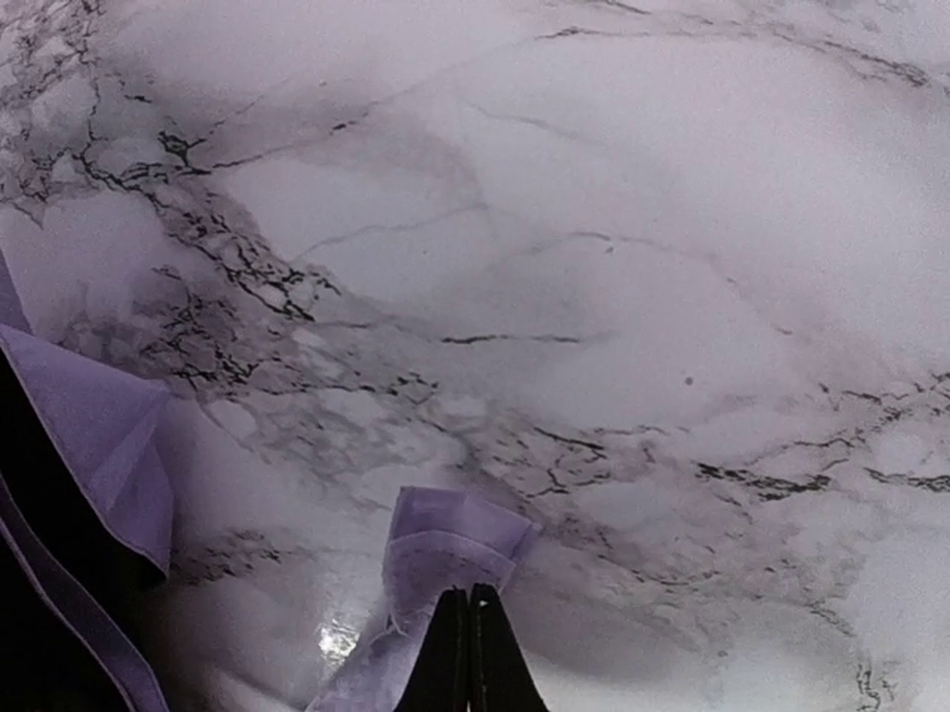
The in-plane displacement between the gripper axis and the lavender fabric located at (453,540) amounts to 0.3 centimetres left and 1.1 centimetres up.
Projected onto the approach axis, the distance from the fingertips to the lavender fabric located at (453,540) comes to 1.0 centimetres.
